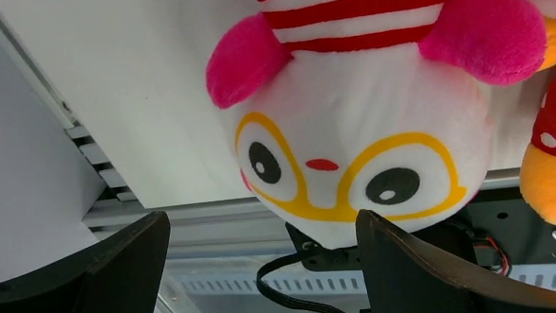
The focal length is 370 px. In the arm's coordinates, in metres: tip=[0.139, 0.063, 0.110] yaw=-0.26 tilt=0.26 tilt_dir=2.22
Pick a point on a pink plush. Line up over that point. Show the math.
Pink plush: at (473, 37)
Spot straight below the gripper: (273, 177)
Offset right in the picture ≈ 0.066 m
Offset up in the picture ≈ 0.065 m
Picture right, in the arm's axes = (cos(yaw), sin(yaw)) = (cos(-0.26), sin(-0.26)) = (0.966, -0.257)
Picture up, in the arm's axes = (-sin(yaw), cos(yaw)) = (0.257, 0.966)
Move = offset right × picture right + offset up × picture up = 0.066 × (0.966, -0.257) + 0.065 × (0.257, 0.966) = (0.080, 0.046) m
Goal = tip + move = (0.139, 0.063) + (0.080, 0.046) = (0.219, 0.109) m
Length of the move = √(0.080² + 0.046²) = 0.092 m
Lined up to begin with (within 0.02 m)? 0.092 ≥ 0.02, so no
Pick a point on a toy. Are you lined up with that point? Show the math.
Toy: at (345, 87)
Spot straight below the gripper: (273, 177)
Offset right in the picture ≈ 0.026 m
Offset up in the picture ≈ 0.047 m
Picture right, in the arm's axes = (cos(yaw), sin(yaw)) = (cos(-0.26), sin(-0.26)) = (0.966, -0.257)
Picture up, in the arm's axes = (-sin(yaw), cos(yaw)) = (0.257, 0.966)
Move = offset right × picture right + offset up × picture up = 0.026 × (0.966, -0.257) + 0.047 × (0.257, 0.966) = (0.037, 0.039) m
Goal = tip + move = (0.139, 0.063) + (0.037, 0.039) = (0.176, 0.102) m
Length of the move = √(0.037² + 0.039²) = 0.054 m
Lined up (within 0.02 m)? 0.054 ≥ 0.02, so no
